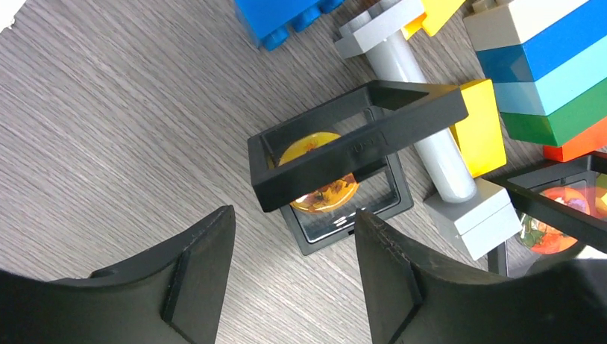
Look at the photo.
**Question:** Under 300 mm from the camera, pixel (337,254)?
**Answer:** yes

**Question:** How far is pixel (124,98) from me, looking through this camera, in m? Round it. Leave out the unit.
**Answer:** 0.15

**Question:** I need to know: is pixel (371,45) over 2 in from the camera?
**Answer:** yes

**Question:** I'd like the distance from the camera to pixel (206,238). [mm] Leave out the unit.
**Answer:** 104

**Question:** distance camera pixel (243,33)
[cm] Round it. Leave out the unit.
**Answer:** 15

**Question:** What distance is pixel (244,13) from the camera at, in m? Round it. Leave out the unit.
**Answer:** 0.12

